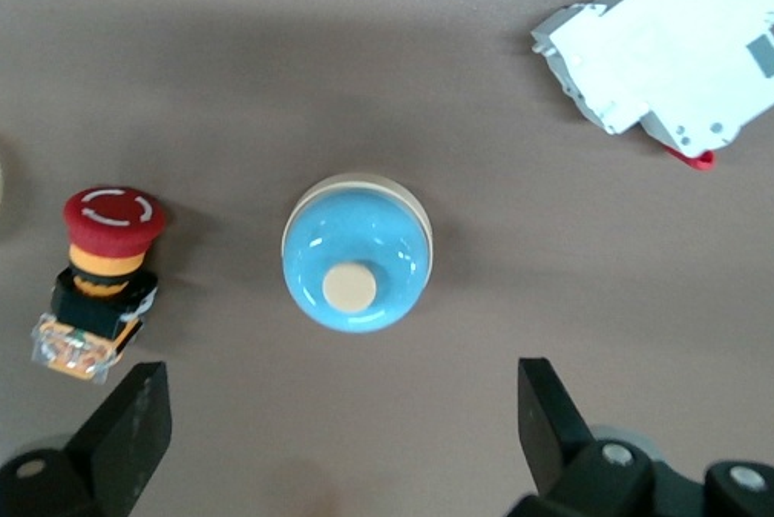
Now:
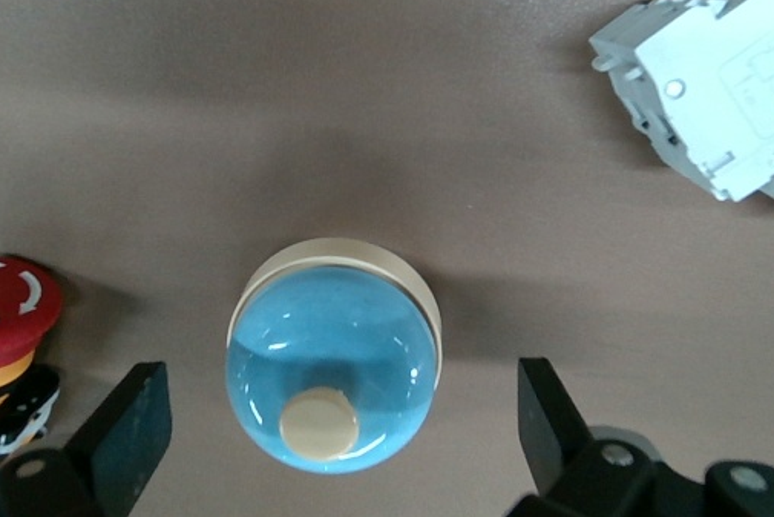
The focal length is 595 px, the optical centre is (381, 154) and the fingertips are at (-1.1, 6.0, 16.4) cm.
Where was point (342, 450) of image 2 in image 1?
[365, 304]
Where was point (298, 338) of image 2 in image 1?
[333, 233]
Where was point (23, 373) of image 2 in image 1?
[137, 269]
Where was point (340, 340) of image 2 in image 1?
[362, 235]
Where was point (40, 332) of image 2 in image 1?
[155, 235]
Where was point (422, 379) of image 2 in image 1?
[419, 264]
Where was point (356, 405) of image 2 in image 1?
[374, 276]
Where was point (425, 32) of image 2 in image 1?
[420, 29]
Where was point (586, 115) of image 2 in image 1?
[531, 85]
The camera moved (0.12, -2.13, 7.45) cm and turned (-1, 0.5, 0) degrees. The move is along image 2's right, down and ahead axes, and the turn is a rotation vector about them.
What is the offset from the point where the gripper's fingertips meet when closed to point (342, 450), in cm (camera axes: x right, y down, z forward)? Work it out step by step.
Same point in image 1: (365, 304)
Lens distortion: small
Corrected for the turn = (365, 304) rotated by (1, -0.5, 0) degrees = (360, 293)
Shift in y = 293 - 450 = -157 px
Pixels from centre = 293 - 154 = 139 px
Depth = (focal length · move down - pixels from centre · move ahead) / shift = (595 · (-2.13) - 139 · 7.45) / (-157) = (-1267.35 - 1035.55) / (-157) = -2302.9 / (-157) = 14.7 cm
Right of the camera = (x - centre x) · depth / focal length = (342 - 381) · 14.7 / 595 = -1.0 cm
Down from the camera = (y - centre y) · depth / focal length = (450 - 154) · 14.7 / 595 = 7.3 cm
Offset = (right, down, depth) - fingertips = (-1.0, 7.3, 14.7) - (-1.1, 6.0, 16.4) = (0.1, 1.3, -1.7) cm
Between the fingers? maybe
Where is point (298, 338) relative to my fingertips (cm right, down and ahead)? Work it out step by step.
Same point in image 1: (333, 233)
Lens distortion: small
Corrected for the turn = (333, 233) rotated by (1, -0.5, 0) degrees = (328, 223)
Shift in y = 223 - 338 = -115 px
Pixels from centre = 223 - 154 = 69 px
Depth = (focal length · move down - pixels from centre · move ahead) / shift = (595 · (-2.13) - 69 · 7.45) / (-115) = (-1267.35 - 514.05) / (-115) = -1781.4 / (-115) = 15.5 cm
Right of the camera = (x - centre x) · depth / focal length = (298 - 381) · 15.5 / 595 = -2.2 cm
Down from the camera = (y - centre y) · depth / focal length = (338 - 154) · 15.5 / 595 = 4.8 cm
Offset = (right, down, depth) - fingertips = (-2.2, 4.8, 15.5) - (-1.1, 6.0, 16.4) = (-1.1, -1.2, -0.9) cm
Between the fingers? maybe
